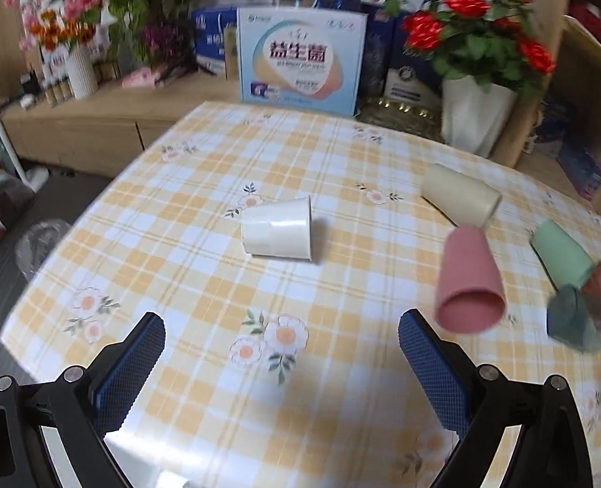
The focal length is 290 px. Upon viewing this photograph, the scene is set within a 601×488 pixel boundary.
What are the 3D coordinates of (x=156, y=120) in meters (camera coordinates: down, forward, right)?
(-0.299, 0.598, -0.347)

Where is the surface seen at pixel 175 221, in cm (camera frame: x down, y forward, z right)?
(-2.6, 32.6, -15.0)

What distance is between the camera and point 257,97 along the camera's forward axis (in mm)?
615

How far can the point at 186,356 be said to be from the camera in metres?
0.227

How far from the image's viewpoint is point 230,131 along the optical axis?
18.61 inches

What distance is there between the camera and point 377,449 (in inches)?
7.37

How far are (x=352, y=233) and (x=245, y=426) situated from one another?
0.768 feet

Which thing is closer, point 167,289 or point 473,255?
point 473,255

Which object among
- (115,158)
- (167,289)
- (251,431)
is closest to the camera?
(251,431)

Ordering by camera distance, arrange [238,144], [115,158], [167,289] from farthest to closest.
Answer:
1. [115,158]
2. [238,144]
3. [167,289]

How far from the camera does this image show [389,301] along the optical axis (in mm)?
279

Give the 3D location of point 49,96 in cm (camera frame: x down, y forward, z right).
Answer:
(-55.6, 68.4, -95.6)

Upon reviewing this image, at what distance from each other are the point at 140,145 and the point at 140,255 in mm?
532

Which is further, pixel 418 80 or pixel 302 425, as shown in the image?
pixel 418 80

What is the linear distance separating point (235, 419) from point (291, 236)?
0.550 ft

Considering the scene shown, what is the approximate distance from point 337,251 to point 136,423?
26.4 centimetres

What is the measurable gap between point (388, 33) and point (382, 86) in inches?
6.17

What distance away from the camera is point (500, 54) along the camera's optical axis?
11.10 inches

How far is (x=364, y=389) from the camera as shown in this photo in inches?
8.71

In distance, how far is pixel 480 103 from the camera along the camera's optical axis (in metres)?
0.423

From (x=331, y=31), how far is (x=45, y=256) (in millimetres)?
738

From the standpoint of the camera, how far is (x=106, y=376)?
64mm

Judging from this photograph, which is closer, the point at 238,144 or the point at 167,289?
the point at 167,289
